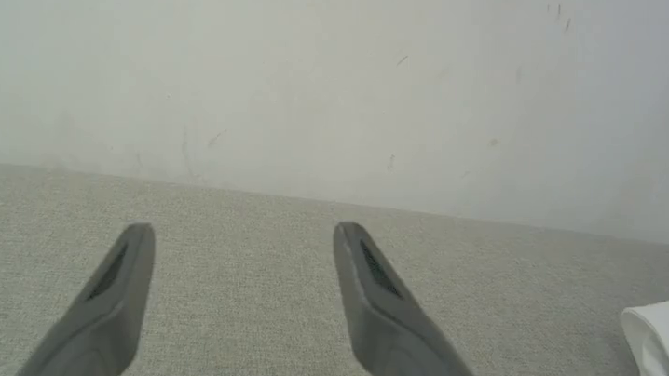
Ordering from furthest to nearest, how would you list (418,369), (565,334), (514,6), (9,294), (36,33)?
(514,6) → (36,33) → (565,334) → (9,294) → (418,369)

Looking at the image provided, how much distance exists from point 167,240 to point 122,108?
0.259m

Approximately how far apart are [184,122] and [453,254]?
333 mm

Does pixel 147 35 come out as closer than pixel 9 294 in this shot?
No

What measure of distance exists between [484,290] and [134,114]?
40.9 cm

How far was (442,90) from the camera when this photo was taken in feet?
1.875

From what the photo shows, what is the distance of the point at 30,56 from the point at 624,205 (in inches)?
32.32

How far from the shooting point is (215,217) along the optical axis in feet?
1.190

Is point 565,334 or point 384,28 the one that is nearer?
point 565,334

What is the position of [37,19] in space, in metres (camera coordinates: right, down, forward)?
(-0.311, -0.179, 0.431)

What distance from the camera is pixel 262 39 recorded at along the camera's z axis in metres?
0.493

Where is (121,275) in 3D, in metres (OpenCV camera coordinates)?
(-0.041, 0.017, 0.085)

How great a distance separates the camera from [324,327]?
0.918 feet

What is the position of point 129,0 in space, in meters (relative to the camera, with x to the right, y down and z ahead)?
(-0.213, -0.196, 0.442)

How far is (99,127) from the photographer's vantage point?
0.510 metres

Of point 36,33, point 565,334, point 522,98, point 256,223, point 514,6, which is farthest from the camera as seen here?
point 522,98

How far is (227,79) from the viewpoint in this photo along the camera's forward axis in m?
0.511

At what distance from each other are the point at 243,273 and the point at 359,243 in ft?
0.745

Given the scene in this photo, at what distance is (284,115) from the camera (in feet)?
1.804

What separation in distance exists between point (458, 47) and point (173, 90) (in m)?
0.331

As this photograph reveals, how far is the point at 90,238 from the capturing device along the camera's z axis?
0.996 feet

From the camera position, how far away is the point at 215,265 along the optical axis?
0.308m
